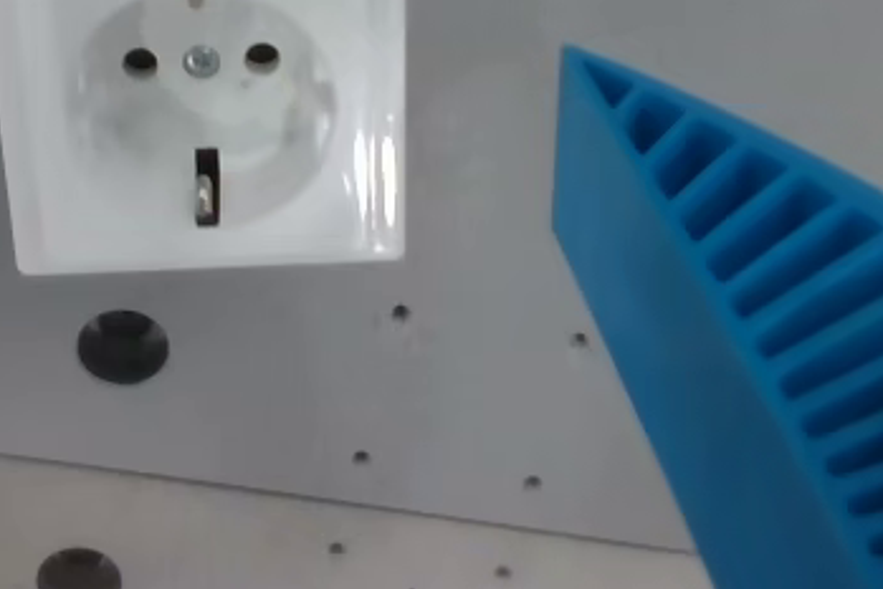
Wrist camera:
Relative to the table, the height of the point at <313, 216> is 4.8 cm.
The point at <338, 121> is 4.8 cm above the table.
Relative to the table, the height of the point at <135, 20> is 3.5 cm.
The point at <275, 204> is 4.8 cm above the table.
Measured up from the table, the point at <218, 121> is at 3.2 cm.
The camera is 24.8 cm above the table.
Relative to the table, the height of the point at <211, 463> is 0.0 cm.
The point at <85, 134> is 4.3 cm above the table.
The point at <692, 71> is 0.0 cm above the table.
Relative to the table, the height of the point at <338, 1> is 4.8 cm.
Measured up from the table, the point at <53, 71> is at 4.5 cm.
